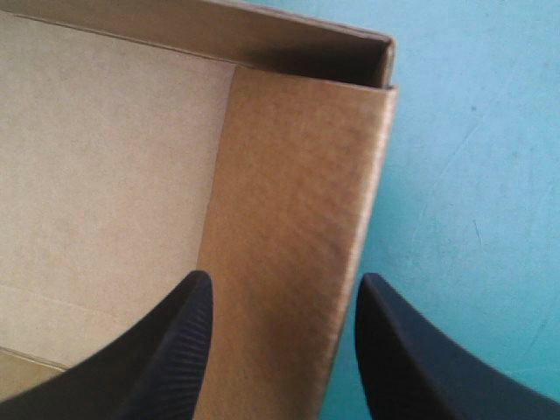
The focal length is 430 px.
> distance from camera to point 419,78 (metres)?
0.189 metres
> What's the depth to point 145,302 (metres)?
0.222 metres
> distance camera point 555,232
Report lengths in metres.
0.193 metres
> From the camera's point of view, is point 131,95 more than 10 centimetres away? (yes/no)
yes
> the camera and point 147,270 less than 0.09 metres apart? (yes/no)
no
